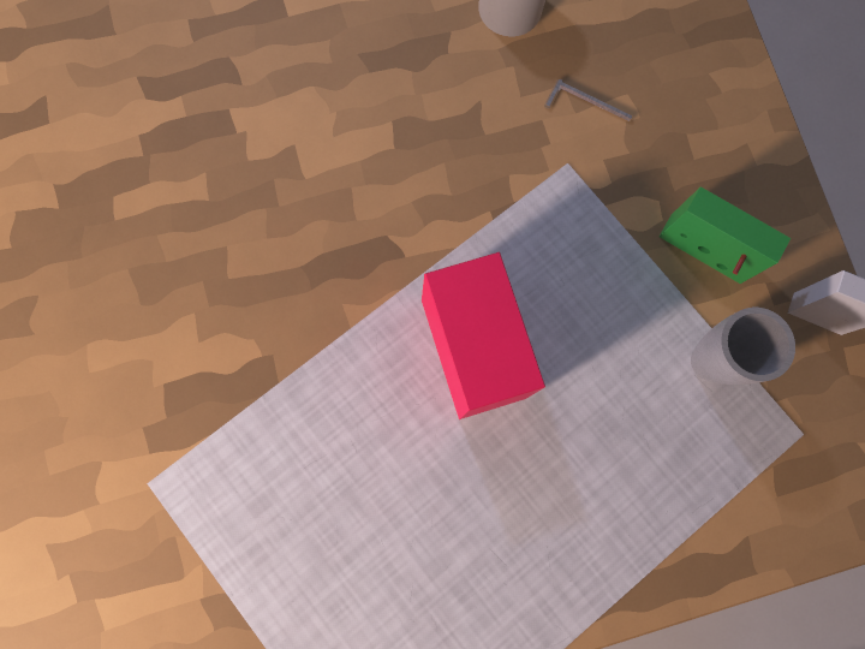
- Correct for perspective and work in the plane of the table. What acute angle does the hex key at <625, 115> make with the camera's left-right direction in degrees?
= 27
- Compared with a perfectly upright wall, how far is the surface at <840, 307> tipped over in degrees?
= 0
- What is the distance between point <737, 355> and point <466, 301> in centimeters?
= 23
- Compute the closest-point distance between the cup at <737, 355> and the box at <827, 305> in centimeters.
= 5
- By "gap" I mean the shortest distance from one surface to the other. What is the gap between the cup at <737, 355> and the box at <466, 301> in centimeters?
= 13
